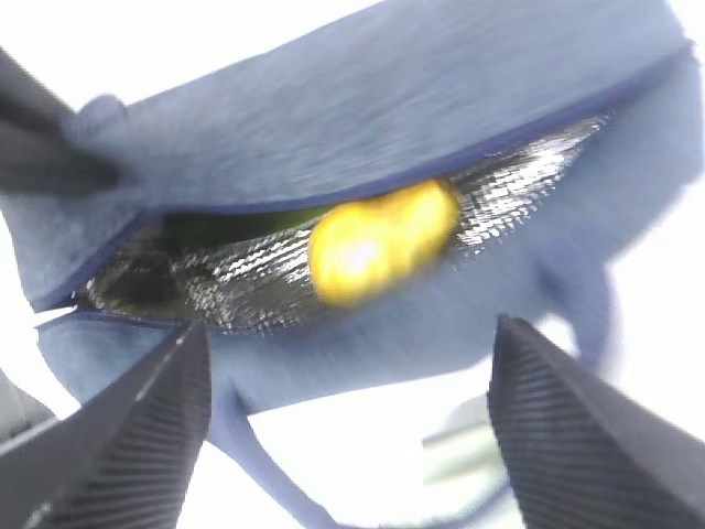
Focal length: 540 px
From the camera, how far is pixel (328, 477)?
Pixel (328, 477) sits about 0.331 metres away.
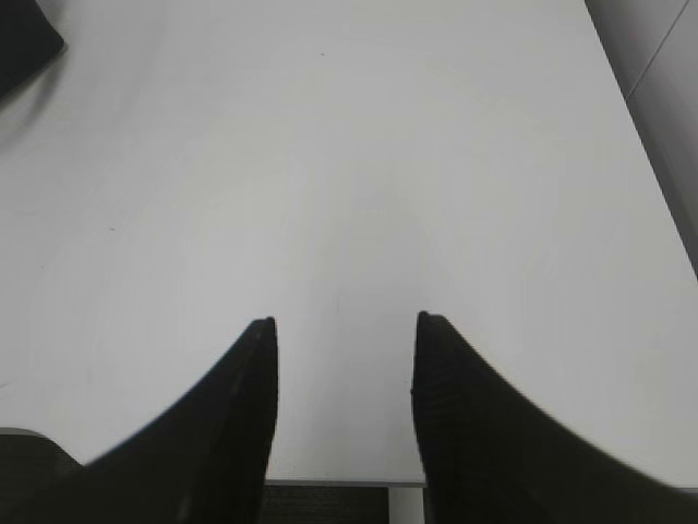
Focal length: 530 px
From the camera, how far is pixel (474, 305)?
Pixel (474, 305) sits about 0.376 metres away.
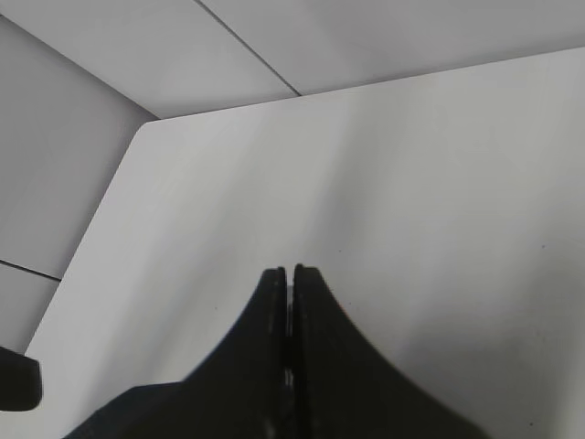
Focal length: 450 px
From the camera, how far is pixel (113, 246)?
Pixel (113, 246) sits about 0.637 metres away.
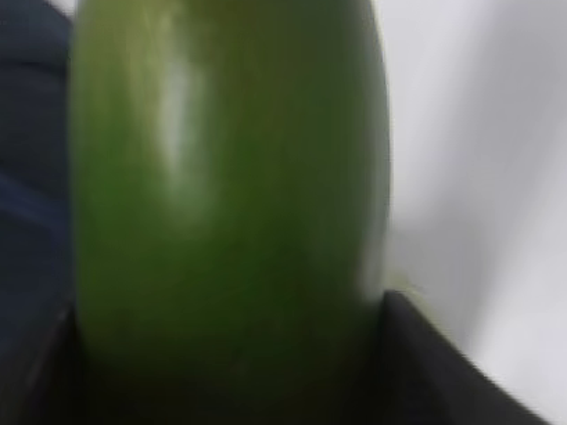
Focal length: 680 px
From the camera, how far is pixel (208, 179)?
Pixel (208, 179) sits about 0.080 metres away.
